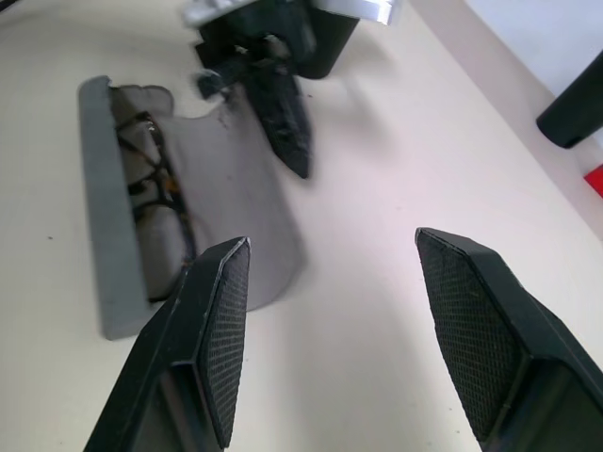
At which pixel can you see the case lid, and how far away, in centimeters? (236, 188), 25 cm
what depth is the surface at (90, 315) at
Measure in centimeters. Tell me briefly. 18 cm from the camera.
